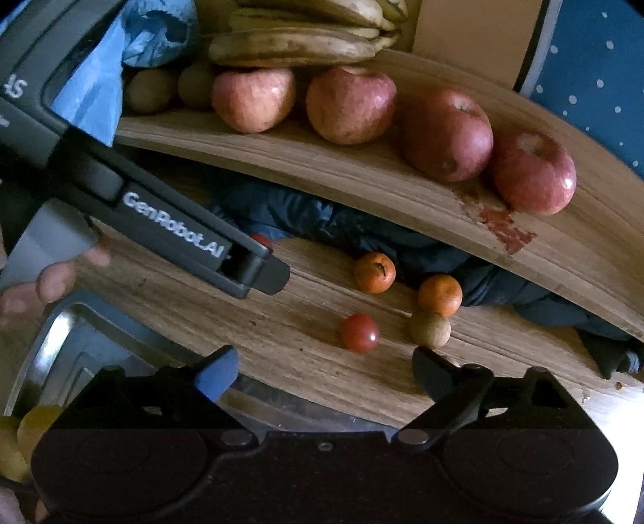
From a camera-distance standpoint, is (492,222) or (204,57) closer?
(492,222)

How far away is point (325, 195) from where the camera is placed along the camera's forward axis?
0.190 m

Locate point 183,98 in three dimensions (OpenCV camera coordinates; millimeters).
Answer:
(-129, -163, 221)

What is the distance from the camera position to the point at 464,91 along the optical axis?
179mm

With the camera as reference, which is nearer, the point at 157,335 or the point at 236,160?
the point at 157,335

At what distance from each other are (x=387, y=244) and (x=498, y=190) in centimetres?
9.1

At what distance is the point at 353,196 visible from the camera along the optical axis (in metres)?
0.182

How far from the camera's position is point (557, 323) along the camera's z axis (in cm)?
19.6

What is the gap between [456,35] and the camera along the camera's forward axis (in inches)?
6.14

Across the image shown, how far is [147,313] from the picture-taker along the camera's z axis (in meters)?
0.196

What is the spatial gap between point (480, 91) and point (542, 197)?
0.307 feet

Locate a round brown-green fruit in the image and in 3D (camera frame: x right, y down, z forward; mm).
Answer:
(430,329), at (67, 33, 183)

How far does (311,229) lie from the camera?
0.711 ft

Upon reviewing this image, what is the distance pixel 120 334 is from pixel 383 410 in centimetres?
18.3

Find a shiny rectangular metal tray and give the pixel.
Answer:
(60, 346)

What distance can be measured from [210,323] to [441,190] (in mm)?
181

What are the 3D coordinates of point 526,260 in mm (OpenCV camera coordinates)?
(129, -10, 162)

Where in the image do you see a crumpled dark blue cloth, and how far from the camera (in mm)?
[281, 210], 210 mm

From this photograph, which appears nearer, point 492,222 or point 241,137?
point 492,222

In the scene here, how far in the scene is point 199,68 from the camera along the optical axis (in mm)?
203
